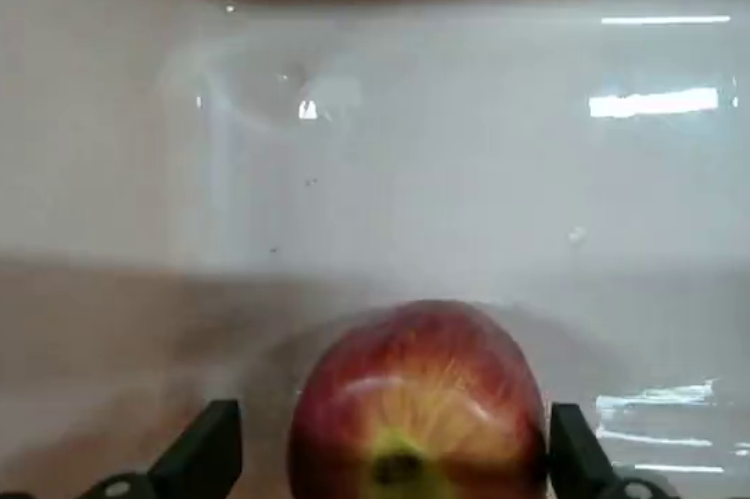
**In a straight line, how far is the apple at x=417, y=431 from the fingertips? Round it.**
3 centimeters

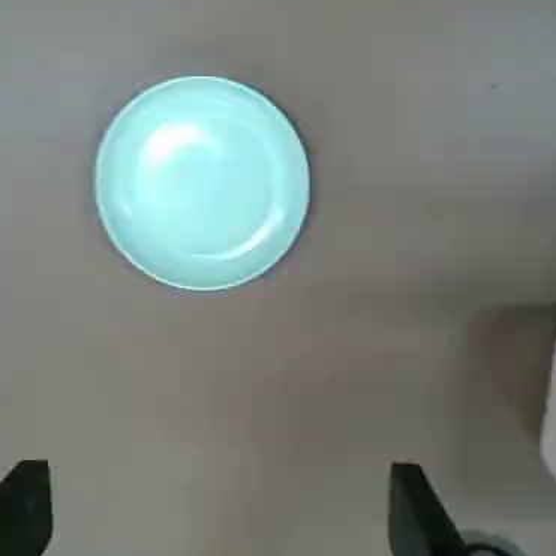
**In a straight line, how far is the plate at x=203, y=180 from the fingertips? Round it.**
43 centimeters

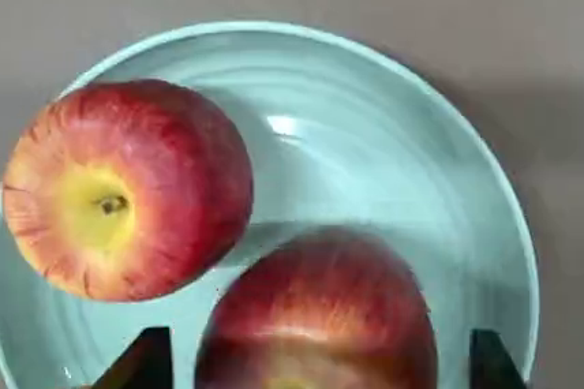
**In a straight line, how far is the green plate at x=459, y=187 from the fingertips? Round it.**
7 centimeters

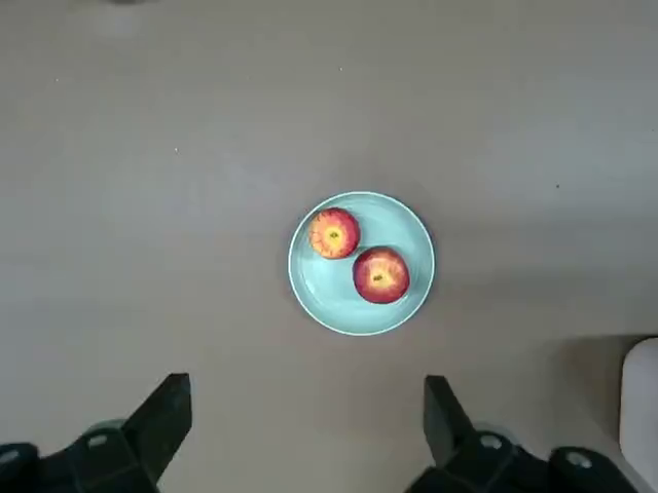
**In a straight line, how far is the apples at x=333, y=233 from the fingertips? Round it.**
36 centimeters

